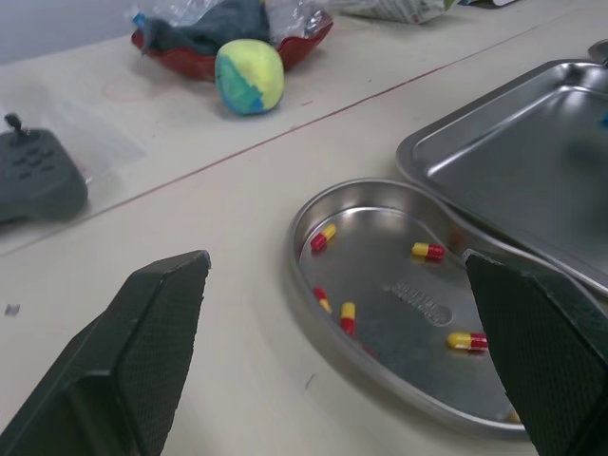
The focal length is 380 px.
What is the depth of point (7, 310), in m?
0.215
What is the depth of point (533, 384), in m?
0.072
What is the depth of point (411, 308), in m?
0.209
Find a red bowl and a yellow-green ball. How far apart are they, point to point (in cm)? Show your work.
Red bowl: at (205, 65), depth ≈ 39.2 cm
Yellow-green ball: at (250, 77), depth ≈ 33.6 cm
Offset across the image ≈ 6.7 cm
Depth offset = 39.2 − 33.6 = 5.6 cm
Straight-line distance = √(offset across the image² + depth offset²) = √(6.7² + 5.6²) = 8.7 cm
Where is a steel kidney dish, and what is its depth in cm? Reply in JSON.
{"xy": [296, 238], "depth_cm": 22.5}
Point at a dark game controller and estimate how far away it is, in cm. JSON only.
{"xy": [33, 176], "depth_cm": 24.3}
